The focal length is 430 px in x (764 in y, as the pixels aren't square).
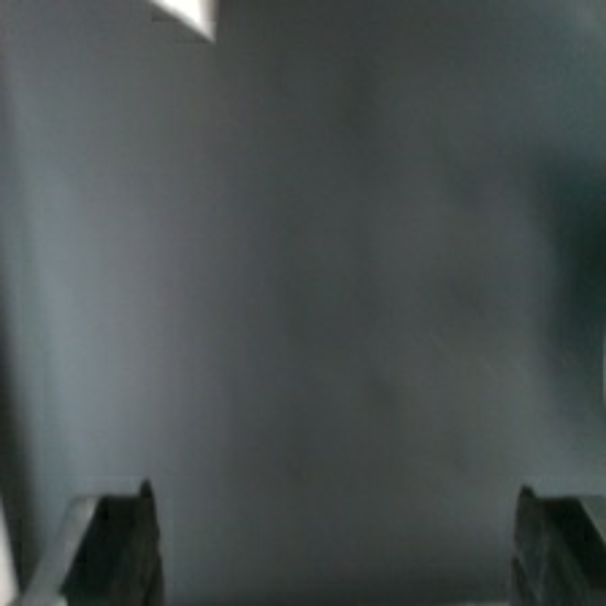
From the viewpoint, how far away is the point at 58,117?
0.542ft

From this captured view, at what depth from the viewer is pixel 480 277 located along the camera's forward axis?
17.8 centimetres

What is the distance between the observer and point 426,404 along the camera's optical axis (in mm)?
186

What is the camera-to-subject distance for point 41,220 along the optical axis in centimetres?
17.2

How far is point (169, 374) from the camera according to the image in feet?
0.607

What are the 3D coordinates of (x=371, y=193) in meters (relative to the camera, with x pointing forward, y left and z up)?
(0.171, -0.026, 0.024)

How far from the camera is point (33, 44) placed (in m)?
0.160

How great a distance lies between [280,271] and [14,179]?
0.106m

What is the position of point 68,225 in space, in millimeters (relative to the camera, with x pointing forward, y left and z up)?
(173, 96, 16)

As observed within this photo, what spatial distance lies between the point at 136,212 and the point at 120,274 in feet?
0.056

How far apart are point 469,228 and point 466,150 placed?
18 millimetres

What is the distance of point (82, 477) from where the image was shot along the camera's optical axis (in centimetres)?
19.3

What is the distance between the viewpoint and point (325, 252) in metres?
0.175

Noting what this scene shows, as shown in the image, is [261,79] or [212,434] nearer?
[261,79]

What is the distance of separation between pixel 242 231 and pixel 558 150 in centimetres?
12.7

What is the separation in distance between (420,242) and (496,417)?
59mm

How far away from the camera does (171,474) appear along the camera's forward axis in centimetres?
19.3

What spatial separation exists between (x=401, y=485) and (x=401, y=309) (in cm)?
4.8

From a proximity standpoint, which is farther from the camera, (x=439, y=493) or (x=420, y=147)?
(x=439, y=493)

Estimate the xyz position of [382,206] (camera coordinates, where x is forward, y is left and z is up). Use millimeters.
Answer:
(171, -30, 21)

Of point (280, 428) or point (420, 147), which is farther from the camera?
point (280, 428)
